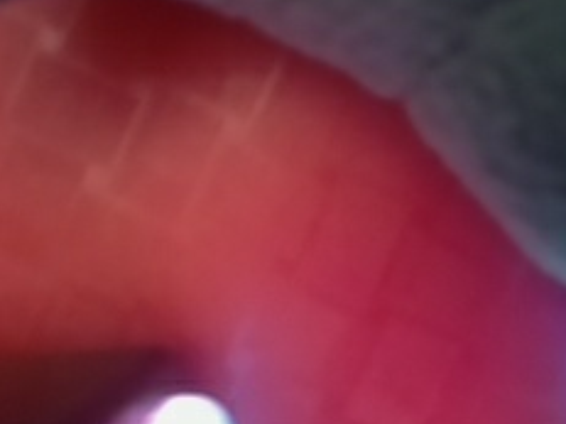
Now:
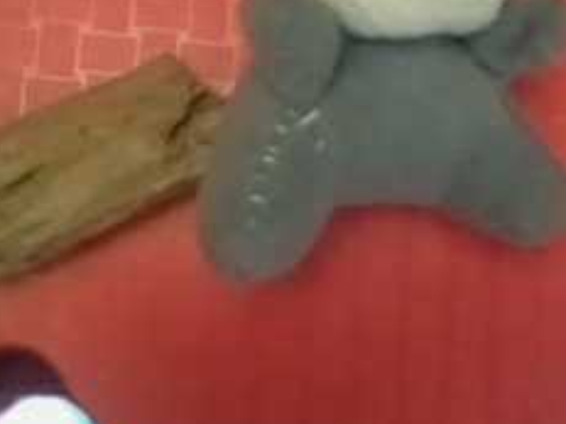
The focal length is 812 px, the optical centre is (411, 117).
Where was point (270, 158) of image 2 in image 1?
moved
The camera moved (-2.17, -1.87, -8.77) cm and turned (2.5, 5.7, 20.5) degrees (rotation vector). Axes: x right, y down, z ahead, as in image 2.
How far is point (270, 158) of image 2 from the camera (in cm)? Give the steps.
In image 1: it moved, so can't triangulate
Estimated depth ~ 11.9 cm
